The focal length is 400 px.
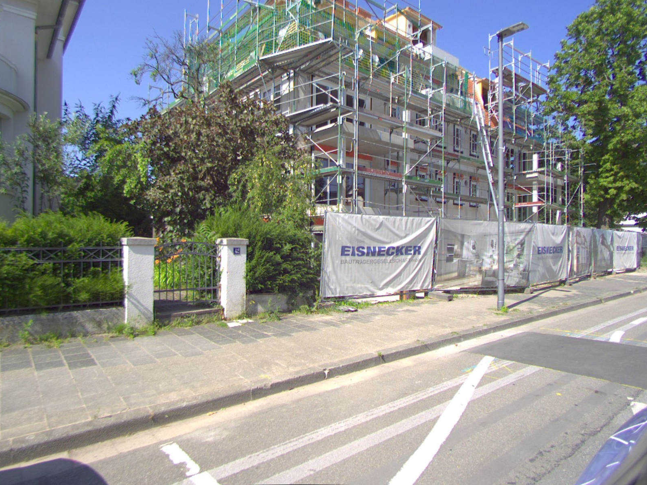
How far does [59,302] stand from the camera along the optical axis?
5.65 m

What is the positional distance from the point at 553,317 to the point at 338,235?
190 inches

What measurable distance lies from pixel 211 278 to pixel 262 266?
96cm

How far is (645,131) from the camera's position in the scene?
73.7ft

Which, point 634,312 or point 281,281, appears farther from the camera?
point 634,312

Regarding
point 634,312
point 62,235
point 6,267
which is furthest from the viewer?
point 634,312

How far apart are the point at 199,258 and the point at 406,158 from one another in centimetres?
1192

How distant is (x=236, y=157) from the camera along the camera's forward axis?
1044cm

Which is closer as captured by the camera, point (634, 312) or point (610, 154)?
point (634, 312)

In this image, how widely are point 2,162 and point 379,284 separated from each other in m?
9.05

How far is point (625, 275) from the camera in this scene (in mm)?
17904

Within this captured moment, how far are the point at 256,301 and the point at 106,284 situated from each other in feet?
8.70

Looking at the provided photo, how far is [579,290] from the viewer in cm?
1237

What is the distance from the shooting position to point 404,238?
959 cm

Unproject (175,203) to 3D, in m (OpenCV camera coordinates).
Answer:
(-3.76, -0.96, 9.95)

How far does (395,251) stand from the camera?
31.1 feet

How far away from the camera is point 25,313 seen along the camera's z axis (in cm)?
531

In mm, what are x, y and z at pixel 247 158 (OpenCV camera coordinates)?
(-1929, -2056, 10044)

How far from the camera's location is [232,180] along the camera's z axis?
10.7 metres

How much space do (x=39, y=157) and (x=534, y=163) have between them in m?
27.5

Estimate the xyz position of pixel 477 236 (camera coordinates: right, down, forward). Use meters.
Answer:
(4.02, -0.17, 10.81)

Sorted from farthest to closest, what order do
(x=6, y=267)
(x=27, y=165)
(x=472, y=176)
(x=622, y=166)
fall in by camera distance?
(x=622, y=166) > (x=472, y=176) > (x=27, y=165) > (x=6, y=267)

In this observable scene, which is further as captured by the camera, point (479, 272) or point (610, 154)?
point (610, 154)
